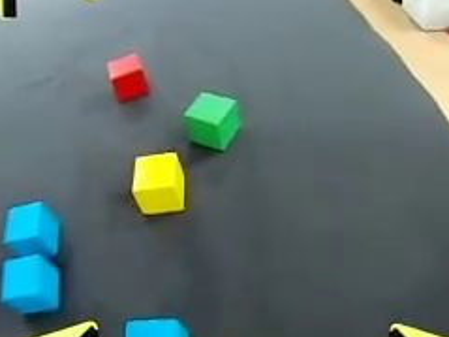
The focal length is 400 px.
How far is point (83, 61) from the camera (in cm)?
41.3
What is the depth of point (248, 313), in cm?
23.4
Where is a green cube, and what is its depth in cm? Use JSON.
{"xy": [213, 119], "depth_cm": 29.0}
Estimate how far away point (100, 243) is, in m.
0.272
